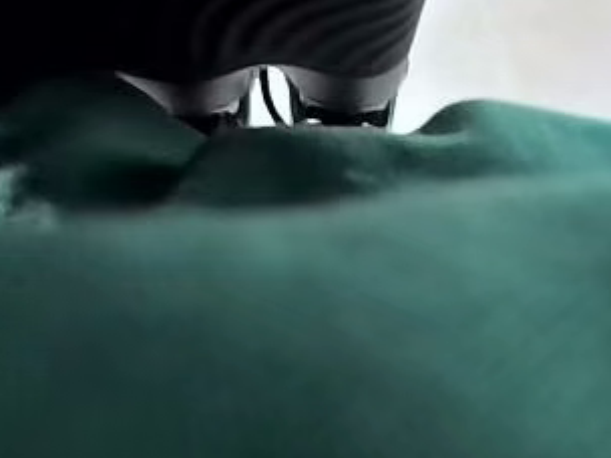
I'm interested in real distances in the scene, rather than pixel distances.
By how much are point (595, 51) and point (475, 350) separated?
0.618 metres

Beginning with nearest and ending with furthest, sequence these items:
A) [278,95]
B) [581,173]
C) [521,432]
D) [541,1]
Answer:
[521,432]
[581,173]
[278,95]
[541,1]

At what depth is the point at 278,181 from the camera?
8.9 cm

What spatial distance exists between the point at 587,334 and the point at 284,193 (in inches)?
1.73

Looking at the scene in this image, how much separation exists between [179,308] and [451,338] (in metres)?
0.028

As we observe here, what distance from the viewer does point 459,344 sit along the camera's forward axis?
6.3cm

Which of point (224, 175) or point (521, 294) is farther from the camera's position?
point (224, 175)

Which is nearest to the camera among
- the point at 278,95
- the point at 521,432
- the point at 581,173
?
the point at 521,432

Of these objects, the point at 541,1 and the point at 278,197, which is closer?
the point at 278,197

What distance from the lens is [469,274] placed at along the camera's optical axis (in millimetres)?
68

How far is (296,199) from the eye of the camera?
0.286 feet

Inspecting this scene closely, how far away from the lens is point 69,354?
0.208 feet

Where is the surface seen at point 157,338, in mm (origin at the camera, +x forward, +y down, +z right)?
(64, 11, -14)

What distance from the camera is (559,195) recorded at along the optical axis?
77 mm

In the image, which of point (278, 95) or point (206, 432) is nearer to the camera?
point (206, 432)

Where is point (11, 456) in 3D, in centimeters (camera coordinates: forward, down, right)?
(5.8, 2.0, -2.6)

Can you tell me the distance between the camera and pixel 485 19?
62.2 cm

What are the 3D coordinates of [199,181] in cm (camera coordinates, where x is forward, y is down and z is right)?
(9.0, -0.6, -1.4)

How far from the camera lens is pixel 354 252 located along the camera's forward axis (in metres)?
0.069

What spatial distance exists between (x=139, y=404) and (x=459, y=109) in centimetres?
6.6

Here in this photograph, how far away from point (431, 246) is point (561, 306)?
1.6 centimetres

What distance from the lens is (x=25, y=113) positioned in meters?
0.102
